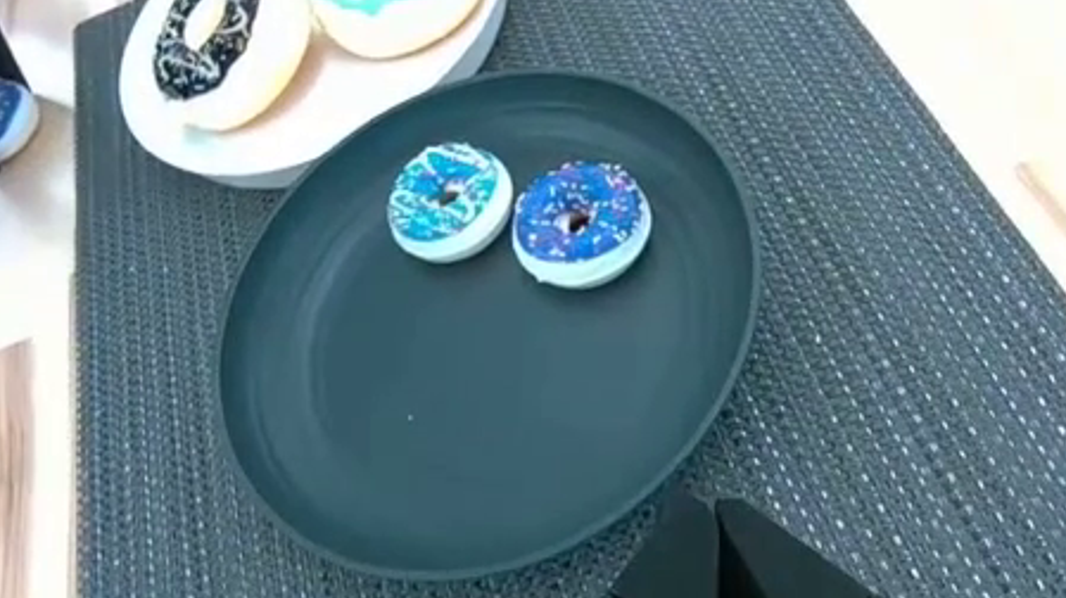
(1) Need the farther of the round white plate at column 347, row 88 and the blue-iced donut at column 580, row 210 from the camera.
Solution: Farther: the round white plate
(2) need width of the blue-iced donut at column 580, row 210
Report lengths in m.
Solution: Roughly 0.049 m.
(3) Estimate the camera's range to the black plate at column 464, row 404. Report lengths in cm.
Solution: It's roughly 26.9 cm from the lens.
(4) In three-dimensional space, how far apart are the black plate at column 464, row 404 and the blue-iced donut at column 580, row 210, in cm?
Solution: Around 8.1 cm, point to point.
